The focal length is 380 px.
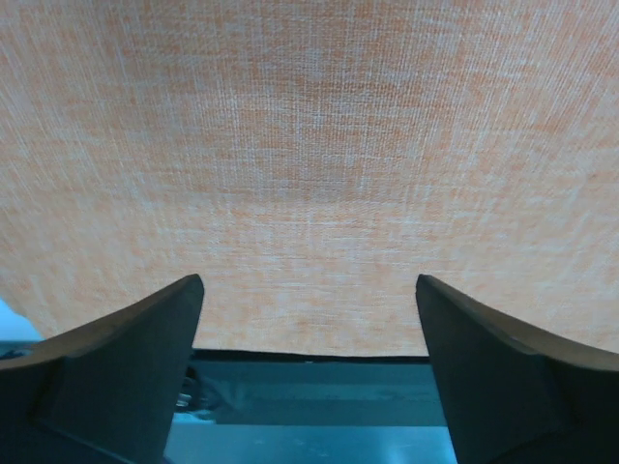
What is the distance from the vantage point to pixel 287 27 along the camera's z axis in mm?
142

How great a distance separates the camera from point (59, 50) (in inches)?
5.81

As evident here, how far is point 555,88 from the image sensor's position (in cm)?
15.5

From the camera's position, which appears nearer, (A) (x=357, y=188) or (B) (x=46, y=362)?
(B) (x=46, y=362)

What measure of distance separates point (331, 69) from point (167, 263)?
14.3 cm

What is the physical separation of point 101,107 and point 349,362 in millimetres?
261

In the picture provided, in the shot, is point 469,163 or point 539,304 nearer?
point 469,163

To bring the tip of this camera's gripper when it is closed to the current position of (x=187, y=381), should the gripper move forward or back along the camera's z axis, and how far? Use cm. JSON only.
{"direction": "back", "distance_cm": 2.7}

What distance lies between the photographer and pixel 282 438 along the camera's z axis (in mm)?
432

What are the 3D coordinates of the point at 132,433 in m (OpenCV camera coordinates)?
(-0.039, 0.044, 0.087)

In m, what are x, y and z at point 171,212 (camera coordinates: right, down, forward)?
(-0.071, -0.014, 0.201)

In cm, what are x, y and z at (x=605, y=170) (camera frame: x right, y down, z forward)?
(14.8, -3.4, 18.3)

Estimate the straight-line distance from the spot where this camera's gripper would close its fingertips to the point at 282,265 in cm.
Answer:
8.0

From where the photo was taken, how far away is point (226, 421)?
1.312 ft

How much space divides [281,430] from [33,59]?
396 mm

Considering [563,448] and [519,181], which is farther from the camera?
[519,181]

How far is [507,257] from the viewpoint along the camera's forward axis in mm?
225

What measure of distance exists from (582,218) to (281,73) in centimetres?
17.8

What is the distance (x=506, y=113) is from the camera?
0.534 ft

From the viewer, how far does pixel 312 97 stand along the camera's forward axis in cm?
16.0

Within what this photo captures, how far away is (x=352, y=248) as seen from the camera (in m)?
0.22

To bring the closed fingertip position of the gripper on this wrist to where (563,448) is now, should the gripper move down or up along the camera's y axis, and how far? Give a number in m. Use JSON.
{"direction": "down", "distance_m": 0.017}

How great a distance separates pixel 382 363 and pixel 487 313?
0.797 ft

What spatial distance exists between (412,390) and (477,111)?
0.28m

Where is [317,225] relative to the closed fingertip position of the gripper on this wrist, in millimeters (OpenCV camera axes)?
(8, -25, 59)

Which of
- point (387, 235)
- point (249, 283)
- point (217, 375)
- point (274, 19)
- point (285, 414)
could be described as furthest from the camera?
point (285, 414)

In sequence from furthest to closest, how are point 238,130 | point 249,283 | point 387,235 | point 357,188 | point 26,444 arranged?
point 249,283, point 387,235, point 357,188, point 238,130, point 26,444
